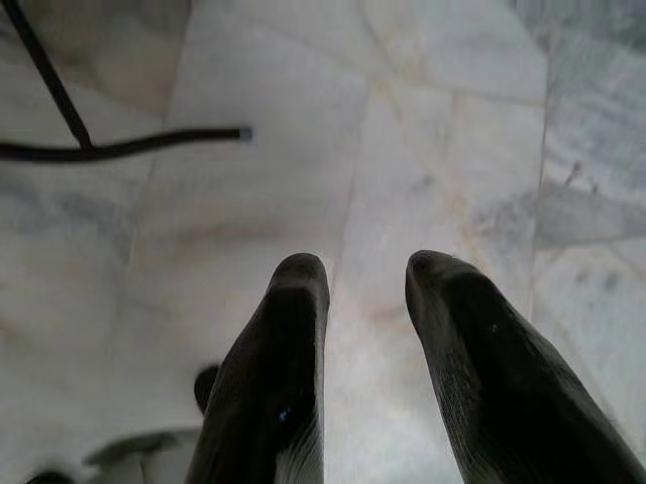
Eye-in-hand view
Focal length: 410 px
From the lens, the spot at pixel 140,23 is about 83.0 cm away.
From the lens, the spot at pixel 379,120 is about 71.5 cm away.
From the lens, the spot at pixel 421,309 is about 9.0 cm away.
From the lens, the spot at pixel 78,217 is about 65.3 cm away.
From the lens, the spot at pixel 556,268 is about 68.9 cm away.
